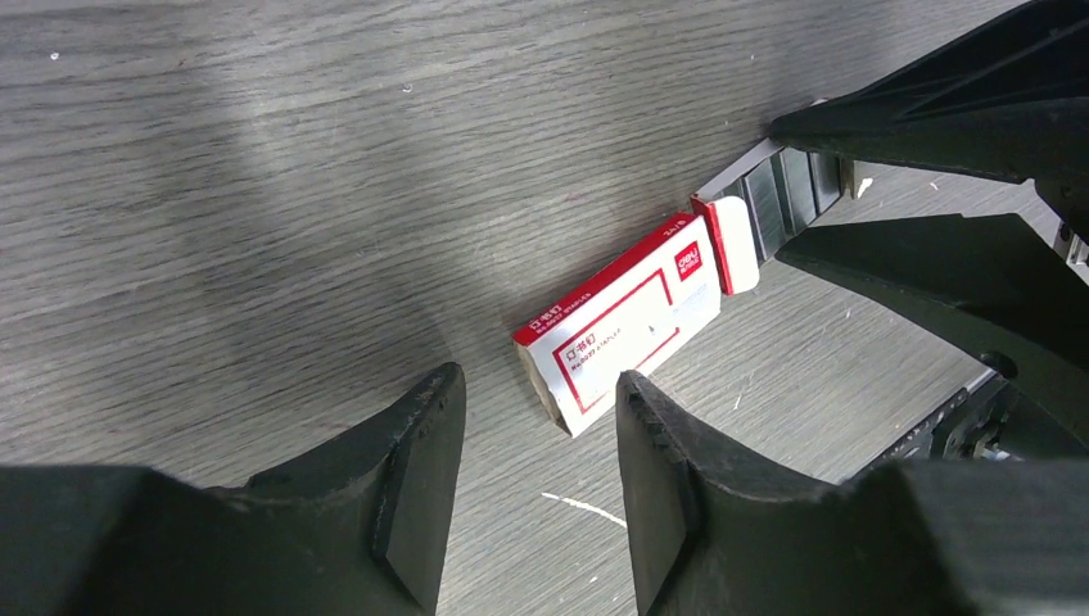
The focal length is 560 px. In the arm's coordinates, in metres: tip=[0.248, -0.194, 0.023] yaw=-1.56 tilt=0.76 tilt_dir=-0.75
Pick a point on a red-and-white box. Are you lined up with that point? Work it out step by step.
Red-and-white box: at (637, 311)
Going straight down, the gripper lands at: (521, 368)
Gap right in the image ≈ 0.036 m
Gap up in the image ≈ 0.012 m
Image right, in the arm's axes = (cos(yaw), sin(yaw)) = (cos(-1.56), sin(-1.56)) = (0.011, -1.000)
Image up, in the arm's axes = (-sin(yaw), cos(yaw)) = (1.000, 0.011)
Move = gap right × image right + gap up × image up = 0.036 × (0.011, -1.000) + 0.012 × (1.000, 0.011) = (0.012, -0.036) m
Target = tip + move = (0.248, -0.194) + (0.012, -0.036) = (0.260, -0.230) m
Length of the move = √(0.012² + (-0.036)²) = 0.038 m
Lined up (within 0.02 m)? 0.038 ≥ 0.02, so no
